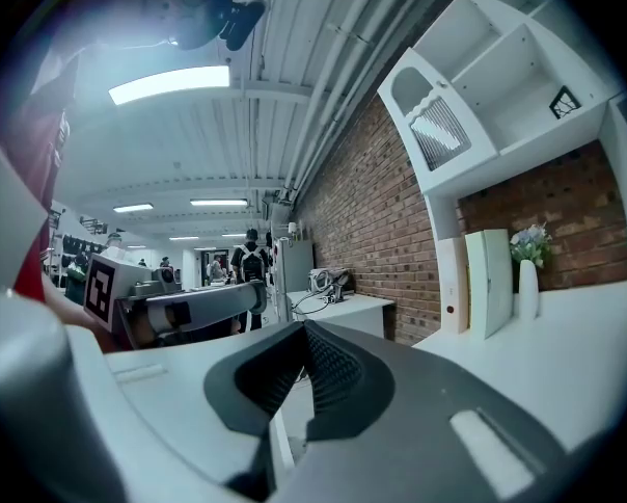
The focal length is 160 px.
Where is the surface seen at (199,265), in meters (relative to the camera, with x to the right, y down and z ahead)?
(-3.446, 0.451, 4.111)

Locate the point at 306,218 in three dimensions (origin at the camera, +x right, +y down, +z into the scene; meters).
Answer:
(-0.125, -0.615, 2.895)

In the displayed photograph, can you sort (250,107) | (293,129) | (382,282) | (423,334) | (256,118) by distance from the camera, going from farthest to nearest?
(293,129)
(256,118)
(250,107)
(382,282)
(423,334)

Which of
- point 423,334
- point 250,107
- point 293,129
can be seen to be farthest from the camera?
point 293,129

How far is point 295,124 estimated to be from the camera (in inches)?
66.97

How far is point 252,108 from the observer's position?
135.7 centimetres

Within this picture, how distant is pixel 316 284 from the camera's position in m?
1.34

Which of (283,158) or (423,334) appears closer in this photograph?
(423,334)

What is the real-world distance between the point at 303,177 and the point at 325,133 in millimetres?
869

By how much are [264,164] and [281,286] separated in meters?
2.09

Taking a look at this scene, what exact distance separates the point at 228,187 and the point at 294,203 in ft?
4.90

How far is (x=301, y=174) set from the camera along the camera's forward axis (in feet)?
7.36

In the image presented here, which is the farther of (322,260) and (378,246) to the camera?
(322,260)

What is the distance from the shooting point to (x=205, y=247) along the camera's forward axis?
413.4 centimetres

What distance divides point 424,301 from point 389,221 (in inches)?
22.74

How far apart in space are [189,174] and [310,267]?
9.255 feet

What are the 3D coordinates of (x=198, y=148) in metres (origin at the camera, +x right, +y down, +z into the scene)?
(-1.704, -1.538, 1.736)

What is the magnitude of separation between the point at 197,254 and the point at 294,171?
12.928 ft

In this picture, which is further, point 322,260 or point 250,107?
point 322,260

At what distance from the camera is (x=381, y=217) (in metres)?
1.13

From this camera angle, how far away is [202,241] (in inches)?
162.49

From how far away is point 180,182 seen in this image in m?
2.33

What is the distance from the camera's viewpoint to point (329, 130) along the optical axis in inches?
57.54
